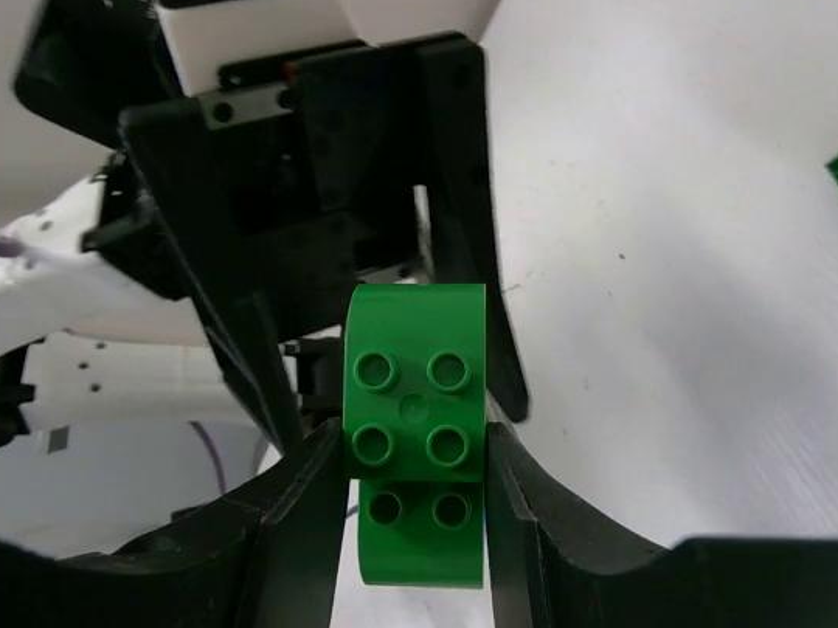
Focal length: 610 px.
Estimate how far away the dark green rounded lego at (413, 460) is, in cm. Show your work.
Actual span ≈ 7.1 cm
Edges: (413, 284), (413, 585)
Apparent span = 585 − 284 = 301 px
Depth = focal length × actual span ÷ apparent span = 610 × 7.1 ÷ 301 = 14.4 cm
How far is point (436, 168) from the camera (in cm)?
19.5
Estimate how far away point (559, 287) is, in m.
0.469
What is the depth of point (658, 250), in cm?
39.0
